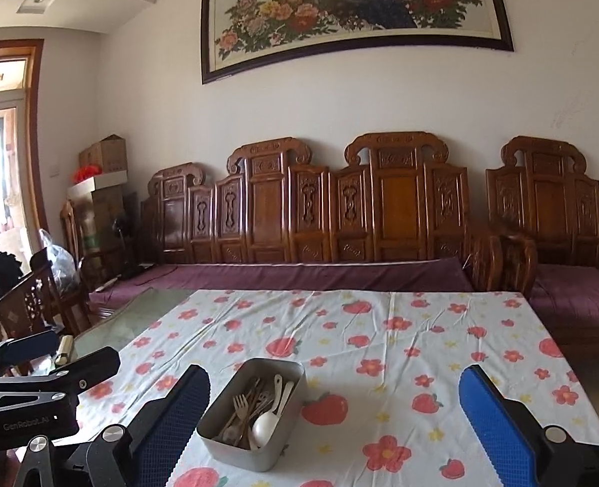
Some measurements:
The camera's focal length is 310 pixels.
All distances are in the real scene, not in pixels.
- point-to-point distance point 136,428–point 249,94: 1.88 m
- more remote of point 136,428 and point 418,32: point 418,32
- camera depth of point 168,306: 0.98 m
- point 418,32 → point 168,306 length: 1.71 m
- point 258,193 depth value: 1.72 m
